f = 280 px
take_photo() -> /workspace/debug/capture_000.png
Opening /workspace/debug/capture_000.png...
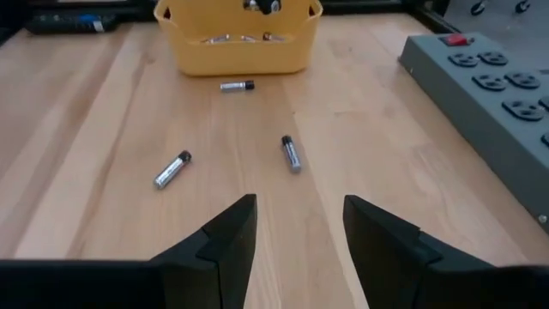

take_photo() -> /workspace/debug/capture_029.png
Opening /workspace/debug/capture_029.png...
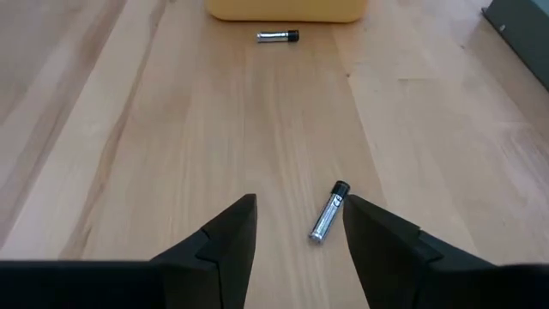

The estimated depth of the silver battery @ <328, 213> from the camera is 171 mm.
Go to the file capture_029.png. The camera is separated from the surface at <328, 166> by 196 mm.
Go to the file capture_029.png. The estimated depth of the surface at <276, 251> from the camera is 162 mm.
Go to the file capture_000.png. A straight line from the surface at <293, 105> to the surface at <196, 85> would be 130 mm long.
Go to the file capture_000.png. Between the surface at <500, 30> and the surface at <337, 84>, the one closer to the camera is the surface at <337, 84>.
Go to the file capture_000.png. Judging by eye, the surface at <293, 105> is 332 mm from the camera.
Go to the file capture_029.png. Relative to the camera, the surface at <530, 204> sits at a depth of 183 mm.
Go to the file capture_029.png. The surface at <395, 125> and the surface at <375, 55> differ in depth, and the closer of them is the surface at <395, 125>.
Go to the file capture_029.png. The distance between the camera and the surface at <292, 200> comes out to 181 mm.
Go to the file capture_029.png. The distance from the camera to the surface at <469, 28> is 305 mm.
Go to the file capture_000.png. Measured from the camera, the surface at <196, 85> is 359 mm away.
